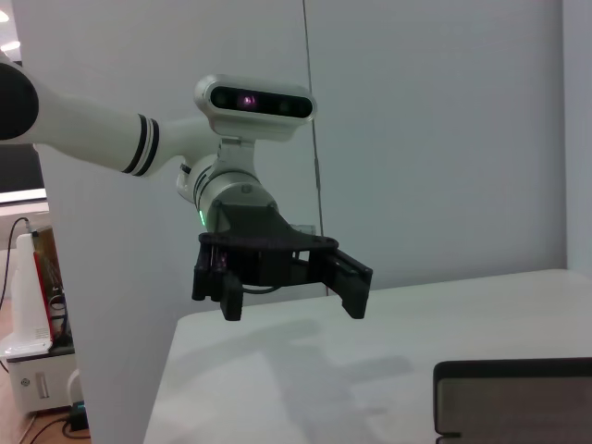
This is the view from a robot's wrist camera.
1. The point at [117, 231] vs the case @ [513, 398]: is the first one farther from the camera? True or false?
true
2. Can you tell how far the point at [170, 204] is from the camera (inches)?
roughly 31.9 in
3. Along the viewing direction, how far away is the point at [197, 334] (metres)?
roughly 0.718 m
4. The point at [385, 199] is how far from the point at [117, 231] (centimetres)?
roughly 39.5 cm
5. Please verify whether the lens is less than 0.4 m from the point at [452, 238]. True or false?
false
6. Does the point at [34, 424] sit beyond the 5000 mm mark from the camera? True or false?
false
